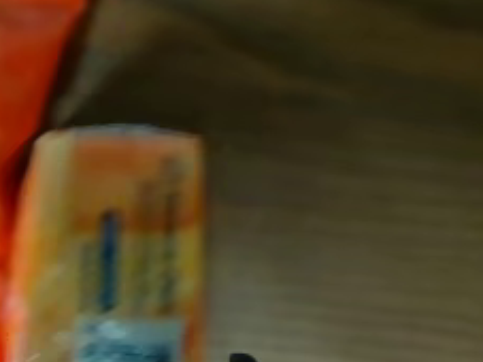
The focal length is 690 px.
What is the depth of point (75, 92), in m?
0.15
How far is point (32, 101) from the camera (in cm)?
12.9
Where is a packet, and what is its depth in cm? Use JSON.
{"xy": [105, 288], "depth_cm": 10.0}
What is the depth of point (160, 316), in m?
0.10
